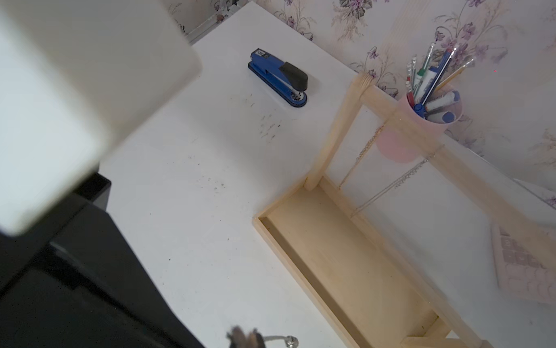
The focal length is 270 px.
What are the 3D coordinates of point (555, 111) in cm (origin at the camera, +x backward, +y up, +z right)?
(-51.2, 9.1, 44.4)

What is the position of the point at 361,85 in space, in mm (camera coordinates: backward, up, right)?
(-298, 83, 82)

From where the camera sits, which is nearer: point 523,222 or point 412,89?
point 523,222

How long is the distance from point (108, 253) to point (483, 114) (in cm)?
67.2

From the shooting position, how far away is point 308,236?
1.564 feet

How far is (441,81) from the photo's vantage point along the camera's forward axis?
510 millimetres

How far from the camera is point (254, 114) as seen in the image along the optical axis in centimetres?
57.6

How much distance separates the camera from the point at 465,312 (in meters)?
0.46

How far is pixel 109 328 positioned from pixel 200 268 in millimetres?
376

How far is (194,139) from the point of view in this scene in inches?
20.93

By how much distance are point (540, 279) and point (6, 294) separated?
0.66 meters

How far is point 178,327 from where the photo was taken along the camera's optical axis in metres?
0.09

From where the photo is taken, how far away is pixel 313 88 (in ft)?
2.05

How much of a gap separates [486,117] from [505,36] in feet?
0.46

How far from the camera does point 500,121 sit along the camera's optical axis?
568 mm

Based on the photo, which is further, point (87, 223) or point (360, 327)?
point (360, 327)

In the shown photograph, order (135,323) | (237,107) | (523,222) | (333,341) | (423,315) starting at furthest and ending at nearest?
(237,107) > (423,315) > (333,341) > (523,222) > (135,323)

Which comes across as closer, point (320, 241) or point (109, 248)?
point (109, 248)

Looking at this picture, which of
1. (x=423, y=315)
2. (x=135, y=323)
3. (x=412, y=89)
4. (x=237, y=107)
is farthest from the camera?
(x=237, y=107)

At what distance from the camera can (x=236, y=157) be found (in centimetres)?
52.6

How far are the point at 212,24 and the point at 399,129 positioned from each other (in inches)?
24.47

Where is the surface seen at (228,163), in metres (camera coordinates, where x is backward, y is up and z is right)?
(-0.518, 0.017, -0.098)

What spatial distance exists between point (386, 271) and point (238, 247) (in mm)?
248
